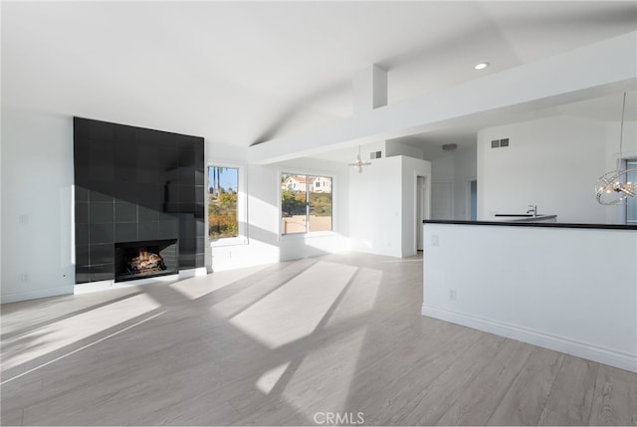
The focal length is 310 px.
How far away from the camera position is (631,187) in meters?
3.73

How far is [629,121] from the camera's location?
5191 mm

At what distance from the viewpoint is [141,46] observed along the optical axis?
344 cm

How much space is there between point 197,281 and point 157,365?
2.91m

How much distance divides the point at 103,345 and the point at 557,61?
4590 mm

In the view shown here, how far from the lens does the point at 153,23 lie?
3.11m

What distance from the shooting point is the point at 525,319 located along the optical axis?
9.20 feet

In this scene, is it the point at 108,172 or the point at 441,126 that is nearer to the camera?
the point at 441,126

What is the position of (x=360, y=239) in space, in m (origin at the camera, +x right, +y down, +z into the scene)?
(1.16, 0.71, 8.46)

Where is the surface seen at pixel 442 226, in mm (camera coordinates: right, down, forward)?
(1351, 141, 3379)

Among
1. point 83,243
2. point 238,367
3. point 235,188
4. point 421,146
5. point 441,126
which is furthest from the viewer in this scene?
point 421,146

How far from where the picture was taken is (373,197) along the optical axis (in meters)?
8.09

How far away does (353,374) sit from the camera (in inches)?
89.0

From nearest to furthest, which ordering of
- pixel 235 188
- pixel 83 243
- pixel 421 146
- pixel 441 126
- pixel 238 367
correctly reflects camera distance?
1. pixel 238 367
2. pixel 441 126
3. pixel 83 243
4. pixel 235 188
5. pixel 421 146

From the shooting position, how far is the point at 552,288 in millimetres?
2660

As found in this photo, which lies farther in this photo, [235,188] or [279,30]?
[235,188]

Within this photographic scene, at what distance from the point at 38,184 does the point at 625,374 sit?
650 cm

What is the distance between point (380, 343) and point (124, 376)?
203 cm

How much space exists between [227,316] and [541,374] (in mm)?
2947

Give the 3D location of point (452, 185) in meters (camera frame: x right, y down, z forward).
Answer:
(4.37, -0.91, 10.12)

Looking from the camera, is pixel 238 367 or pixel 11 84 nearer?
pixel 238 367

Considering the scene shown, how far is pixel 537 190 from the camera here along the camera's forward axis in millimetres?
6285

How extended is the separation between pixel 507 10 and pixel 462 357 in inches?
120
